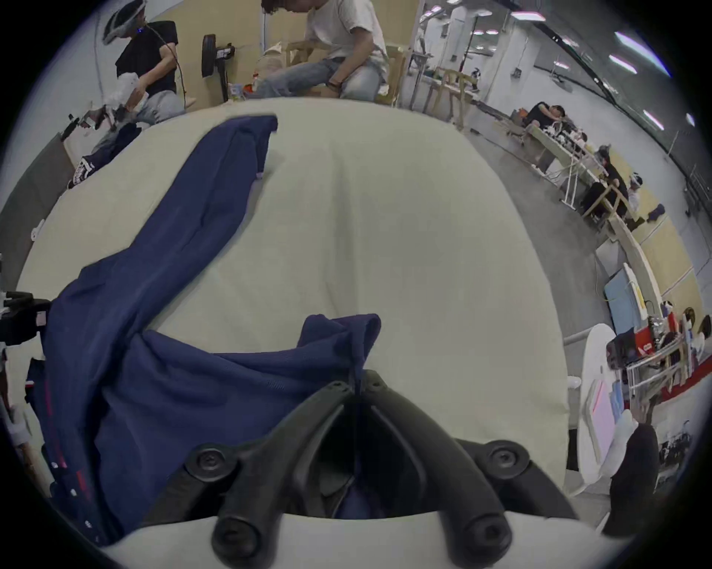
Query: which is deeper pixel (439, 380) or pixel (461, 242)
Result: I think pixel (461, 242).
Query: Could you check which is nearer to the camera, pixel (363, 222) or pixel (509, 221)?
Result: Pixel (363, 222) is the nearer one.
Query: Tell me the distance from the viewpoint to pixel (321, 162).
Result: Maybe 23.7cm.
Query: In terms of depth, which comes first from the camera: pixel (256, 220) or pixel (524, 196)?
Result: That's pixel (256, 220).
